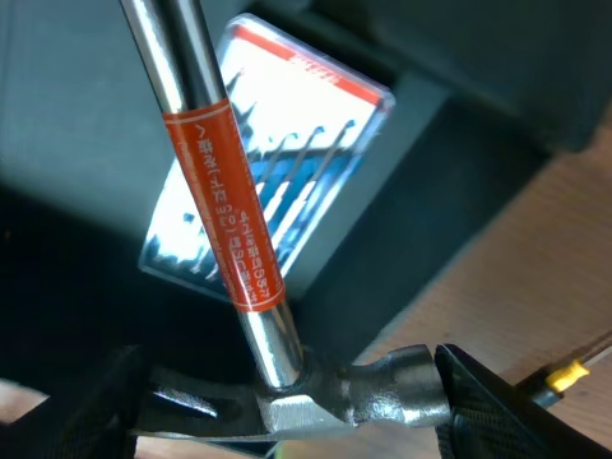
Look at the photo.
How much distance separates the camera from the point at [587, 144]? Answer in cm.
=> It's about 11.0 centimetres away.
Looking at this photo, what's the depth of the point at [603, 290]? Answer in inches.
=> Approximately 9.7 inches.
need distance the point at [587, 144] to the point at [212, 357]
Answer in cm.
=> Looks like 19.2 centimetres.
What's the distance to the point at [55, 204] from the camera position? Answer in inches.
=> It's 8.1 inches away.
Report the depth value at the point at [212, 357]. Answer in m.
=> 0.224 metres.
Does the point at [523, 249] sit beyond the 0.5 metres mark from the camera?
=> no
